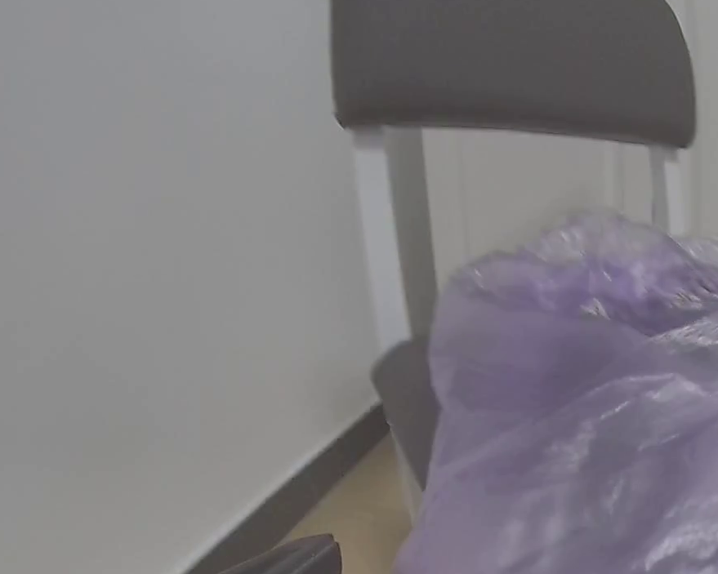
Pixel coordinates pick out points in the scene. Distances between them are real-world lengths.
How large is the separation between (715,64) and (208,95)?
0.764 metres

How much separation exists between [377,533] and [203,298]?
47.9 cm

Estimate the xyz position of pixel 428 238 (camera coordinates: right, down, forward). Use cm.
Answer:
(13.2, -9.8, 83.9)

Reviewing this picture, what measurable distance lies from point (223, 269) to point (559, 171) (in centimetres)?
55.0

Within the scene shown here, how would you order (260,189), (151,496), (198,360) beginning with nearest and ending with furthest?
(151,496) < (198,360) < (260,189)

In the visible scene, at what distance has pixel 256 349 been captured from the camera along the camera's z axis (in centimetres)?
73.8

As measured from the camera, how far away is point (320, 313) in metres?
0.861

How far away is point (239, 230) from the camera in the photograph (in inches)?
28.19

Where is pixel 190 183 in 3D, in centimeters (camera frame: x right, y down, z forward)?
(-25.2, -15.0, 64.3)

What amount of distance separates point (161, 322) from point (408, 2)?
0.501 meters

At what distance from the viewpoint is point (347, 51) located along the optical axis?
30.7 cm

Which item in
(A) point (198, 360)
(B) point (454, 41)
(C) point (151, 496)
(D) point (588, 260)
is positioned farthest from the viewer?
(A) point (198, 360)

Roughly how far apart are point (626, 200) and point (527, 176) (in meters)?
0.169

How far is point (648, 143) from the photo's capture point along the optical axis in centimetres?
37.6

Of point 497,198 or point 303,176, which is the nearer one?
point 497,198

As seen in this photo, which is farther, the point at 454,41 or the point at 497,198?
the point at 497,198

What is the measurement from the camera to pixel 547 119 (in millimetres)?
338

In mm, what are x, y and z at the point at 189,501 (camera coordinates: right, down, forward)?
(-272, 304, 606)

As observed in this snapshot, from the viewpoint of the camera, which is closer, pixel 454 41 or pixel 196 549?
pixel 454 41

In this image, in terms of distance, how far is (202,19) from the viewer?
631mm

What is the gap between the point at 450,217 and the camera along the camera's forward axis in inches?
29.92

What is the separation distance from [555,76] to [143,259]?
542 mm

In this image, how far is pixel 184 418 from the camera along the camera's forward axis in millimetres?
620
